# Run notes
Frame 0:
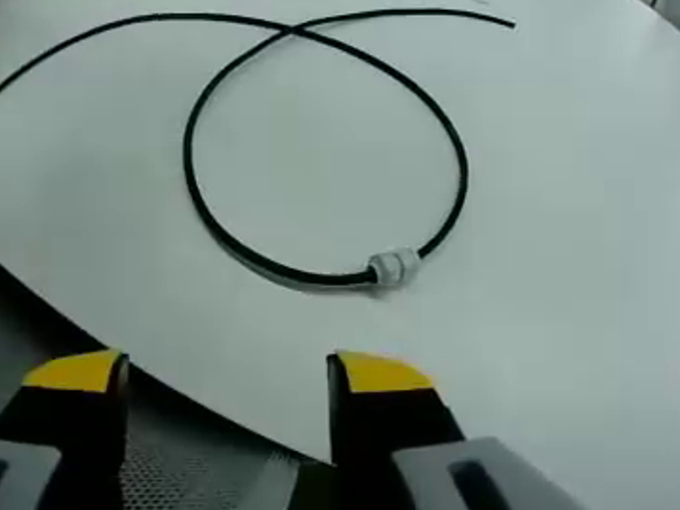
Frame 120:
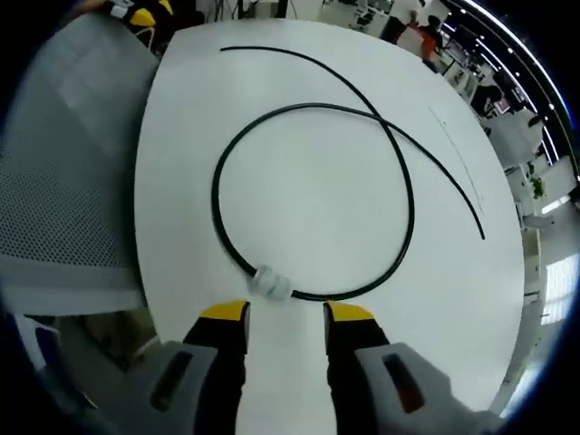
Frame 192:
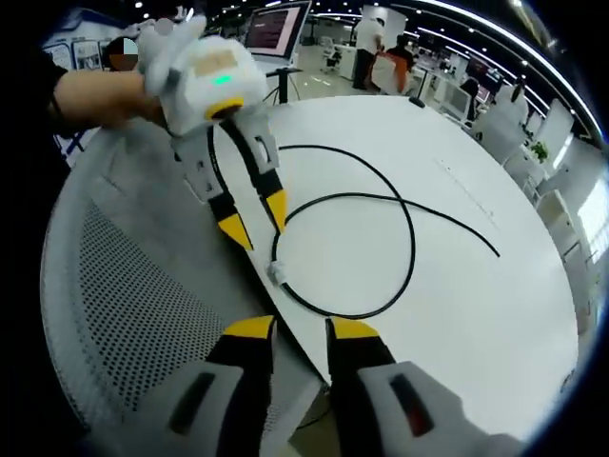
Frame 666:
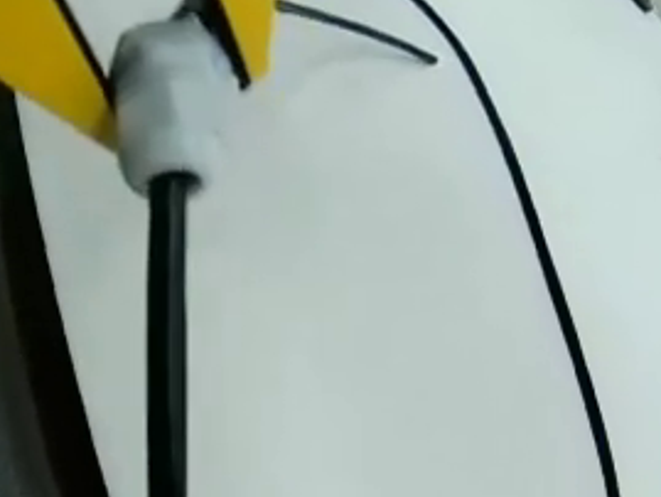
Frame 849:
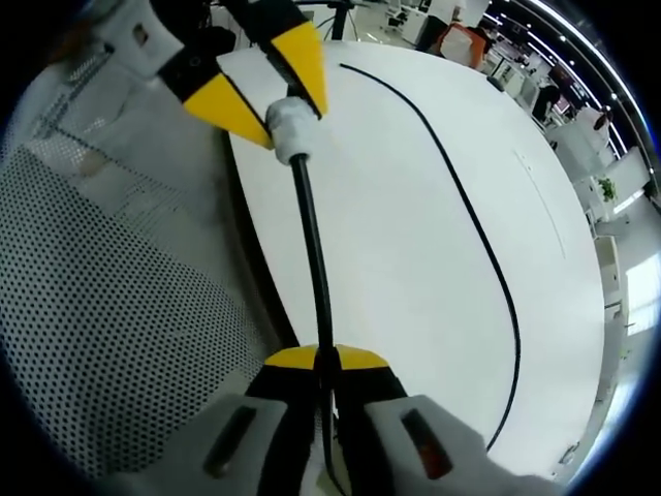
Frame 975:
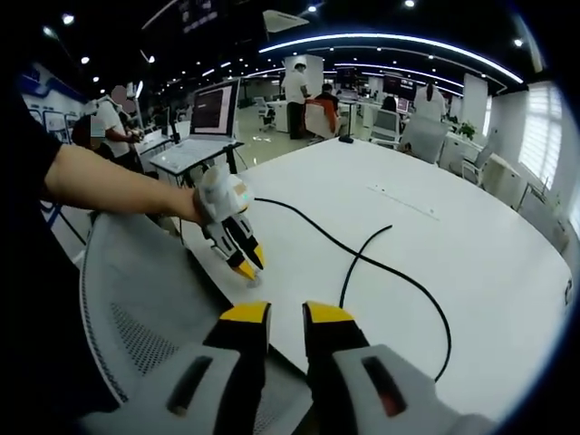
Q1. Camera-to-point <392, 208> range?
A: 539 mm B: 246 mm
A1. A: 539 mm

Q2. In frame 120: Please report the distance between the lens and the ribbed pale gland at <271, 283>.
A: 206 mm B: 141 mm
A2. B: 141 mm

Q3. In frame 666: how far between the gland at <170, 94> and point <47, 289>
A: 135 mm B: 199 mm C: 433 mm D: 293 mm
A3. A: 135 mm

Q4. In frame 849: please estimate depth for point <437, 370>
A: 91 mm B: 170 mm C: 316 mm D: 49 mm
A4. B: 170 mm

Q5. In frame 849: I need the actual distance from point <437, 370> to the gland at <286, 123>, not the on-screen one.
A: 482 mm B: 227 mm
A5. B: 227 mm

